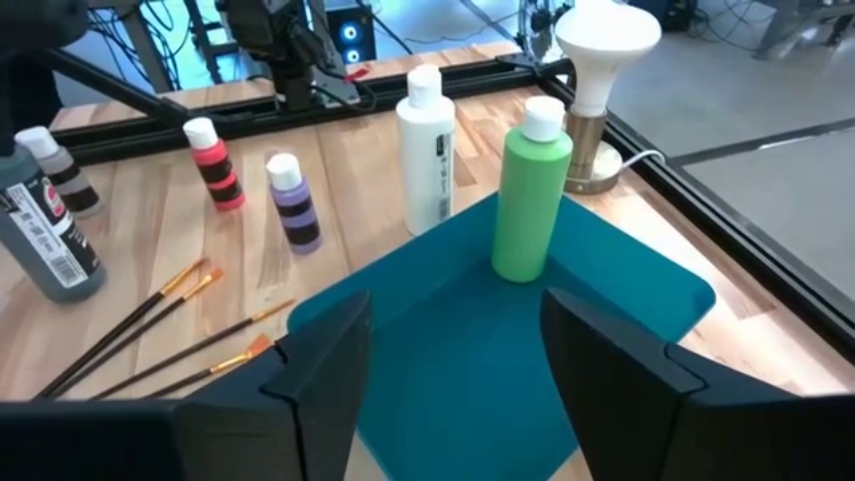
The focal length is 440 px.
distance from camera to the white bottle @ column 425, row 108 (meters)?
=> Looks like 0.35 m.
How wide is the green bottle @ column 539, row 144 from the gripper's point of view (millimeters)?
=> I'd put it at 48 mm.
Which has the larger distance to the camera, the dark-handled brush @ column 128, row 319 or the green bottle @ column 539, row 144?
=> The dark-handled brush is further away.
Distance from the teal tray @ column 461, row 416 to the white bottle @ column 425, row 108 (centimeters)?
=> The distance is about 24 cm.
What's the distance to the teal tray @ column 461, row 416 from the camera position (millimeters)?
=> 314 mm.
